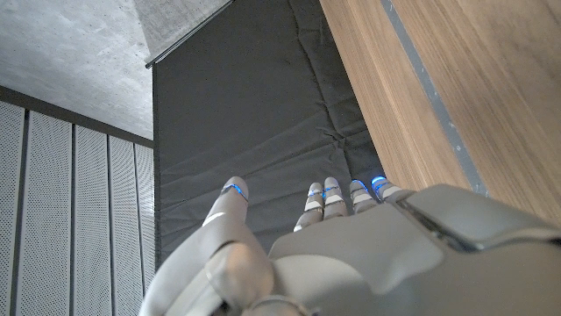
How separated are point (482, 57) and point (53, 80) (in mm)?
1749

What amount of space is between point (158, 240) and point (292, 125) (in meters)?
0.685

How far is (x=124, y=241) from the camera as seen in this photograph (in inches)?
55.80

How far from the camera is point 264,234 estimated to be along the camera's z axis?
63.6 cm

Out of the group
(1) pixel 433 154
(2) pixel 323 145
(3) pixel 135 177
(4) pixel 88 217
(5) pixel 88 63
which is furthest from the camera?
(3) pixel 135 177

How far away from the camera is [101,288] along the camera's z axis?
1.216 meters

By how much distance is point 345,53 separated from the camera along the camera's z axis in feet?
1.553

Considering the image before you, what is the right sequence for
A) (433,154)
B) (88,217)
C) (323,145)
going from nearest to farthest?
(433,154) → (323,145) → (88,217)

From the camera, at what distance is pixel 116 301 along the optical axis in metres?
1.270

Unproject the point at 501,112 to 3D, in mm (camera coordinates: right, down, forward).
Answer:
(161, -37, 142)

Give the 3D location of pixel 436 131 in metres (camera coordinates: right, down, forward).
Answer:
(0.177, -0.038, 0.222)

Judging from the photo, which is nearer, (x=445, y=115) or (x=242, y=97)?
(x=445, y=115)

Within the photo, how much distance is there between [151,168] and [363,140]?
6.288 feet

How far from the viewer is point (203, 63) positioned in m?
0.896

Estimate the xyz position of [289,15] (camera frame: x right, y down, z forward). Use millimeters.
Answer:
(31, -528, 733)

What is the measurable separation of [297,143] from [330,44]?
1.041 feet

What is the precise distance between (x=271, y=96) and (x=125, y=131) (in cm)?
160.8

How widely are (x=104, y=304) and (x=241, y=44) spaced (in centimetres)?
161.1

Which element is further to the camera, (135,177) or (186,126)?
(135,177)

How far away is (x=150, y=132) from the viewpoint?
176.4cm

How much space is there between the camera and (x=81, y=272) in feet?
3.759

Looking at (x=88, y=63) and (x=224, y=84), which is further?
(x=88, y=63)

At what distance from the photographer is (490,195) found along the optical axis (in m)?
0.174
